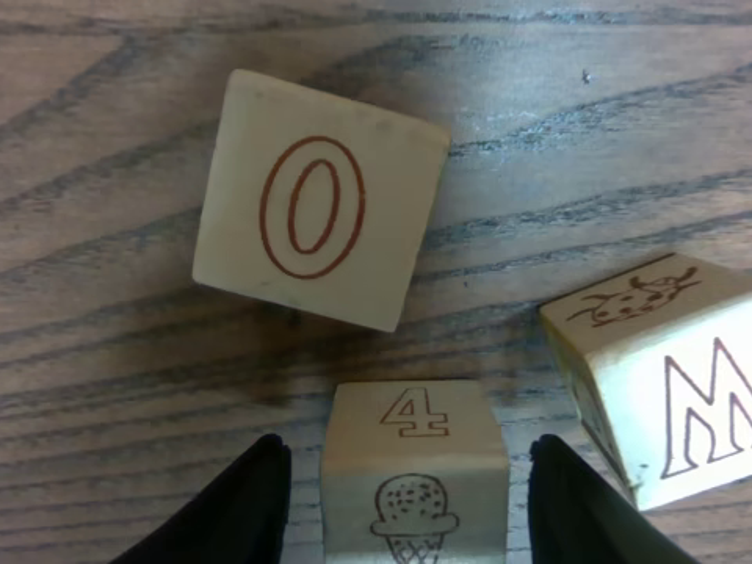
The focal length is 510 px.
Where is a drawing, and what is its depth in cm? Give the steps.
Pixel: (412, 524)
Edge pixels: (378, 518), (458, 518)
Size in the image = 458 - 378 = 80 px
Real size ≈ 1.3 cm
Depth = focal length × real size / size in the image = 510 × 1.3 / 80 = 8.3 cm
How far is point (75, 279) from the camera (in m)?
0.10
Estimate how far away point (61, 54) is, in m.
0.09
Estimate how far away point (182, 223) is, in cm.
10.0
